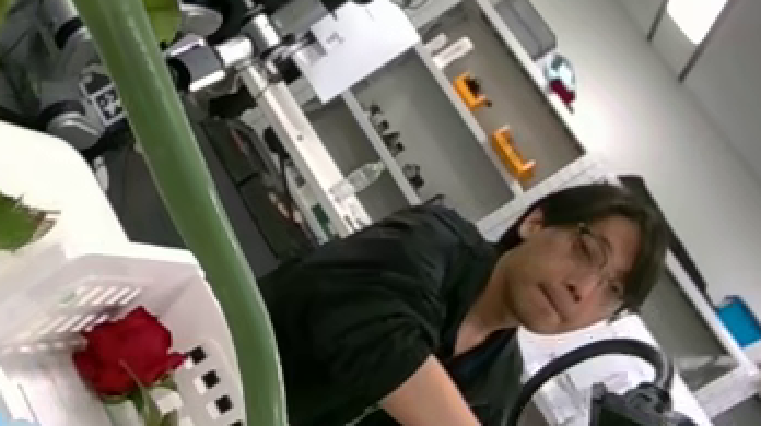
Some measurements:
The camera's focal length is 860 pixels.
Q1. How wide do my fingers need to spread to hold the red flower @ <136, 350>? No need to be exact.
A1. About 8 cm

